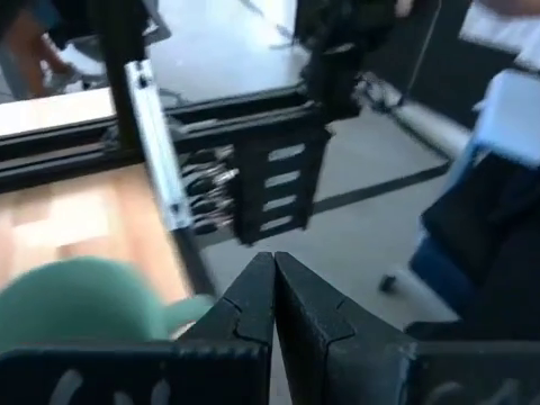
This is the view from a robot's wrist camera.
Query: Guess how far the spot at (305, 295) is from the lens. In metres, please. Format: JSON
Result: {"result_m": 0.076}
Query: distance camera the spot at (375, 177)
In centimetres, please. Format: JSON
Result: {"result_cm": 174.7}
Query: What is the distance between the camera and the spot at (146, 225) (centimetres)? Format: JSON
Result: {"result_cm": 32.4}
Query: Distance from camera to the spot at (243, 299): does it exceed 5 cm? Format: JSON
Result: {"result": true}
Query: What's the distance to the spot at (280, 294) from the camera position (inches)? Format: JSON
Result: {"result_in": 3.4}
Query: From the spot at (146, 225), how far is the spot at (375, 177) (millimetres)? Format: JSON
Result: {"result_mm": 1551}
